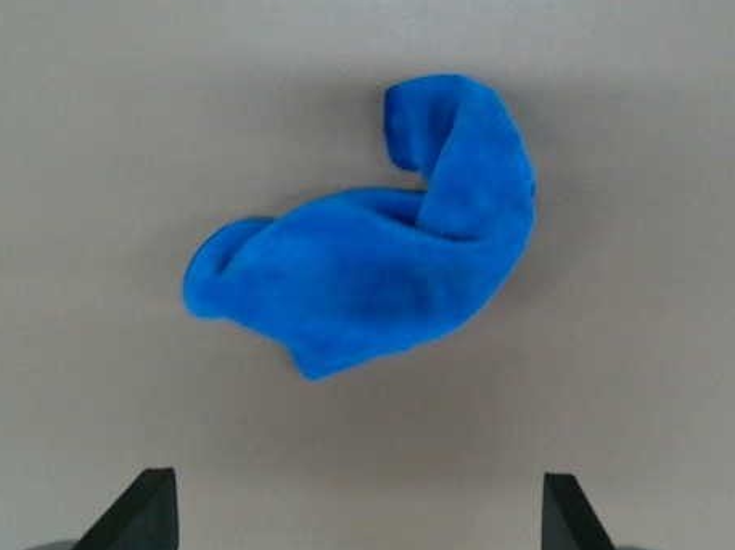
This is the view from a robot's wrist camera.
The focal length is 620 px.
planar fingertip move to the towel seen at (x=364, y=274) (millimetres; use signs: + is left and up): [+11, +30]
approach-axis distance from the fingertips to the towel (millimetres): 191
